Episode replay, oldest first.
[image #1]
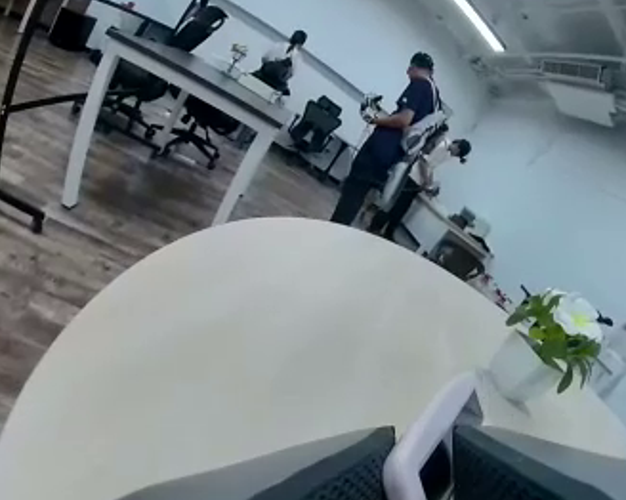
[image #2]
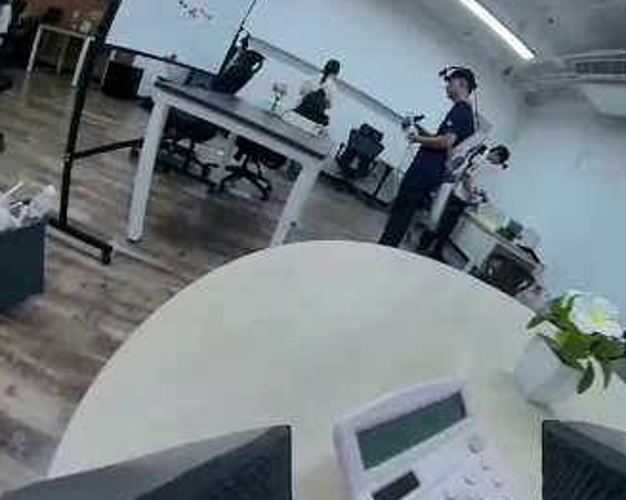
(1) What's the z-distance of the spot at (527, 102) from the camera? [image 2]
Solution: In camera coordinates, the spot at (527, 102) has a depth of 417 centimetres.
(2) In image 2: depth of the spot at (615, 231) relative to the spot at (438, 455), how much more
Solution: The spot at (615, 231) is more remote from the camera than the spot at (438, 455) by 184 centimetres.
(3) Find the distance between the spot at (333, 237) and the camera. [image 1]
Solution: Relative to the camera, the spot at (333, 237) sits at a depth of 45 centimetres.
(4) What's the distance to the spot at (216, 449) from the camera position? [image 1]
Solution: From the lens, the spot at (216, 449) is about 12 centimetres away.
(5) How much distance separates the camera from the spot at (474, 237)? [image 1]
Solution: The distance between the lens and the spot at (474, 237) is 327 centimetres.
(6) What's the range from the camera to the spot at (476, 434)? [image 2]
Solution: The depth of the spot at (476, 434) is 15 centimetres.
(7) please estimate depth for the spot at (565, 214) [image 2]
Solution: The distance between the lens and the spot at (565, 214) is 272 centimetres.
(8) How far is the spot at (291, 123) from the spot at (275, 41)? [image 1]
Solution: The estimated distance from the spot at (275, 41) to the spot at (291, 123) is 122 centimetres.
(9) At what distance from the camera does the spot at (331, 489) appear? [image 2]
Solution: Relative to the camera, the spot at (331, 489) sits at a depth of 13 centimetres.
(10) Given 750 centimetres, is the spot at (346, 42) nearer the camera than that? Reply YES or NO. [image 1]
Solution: YES
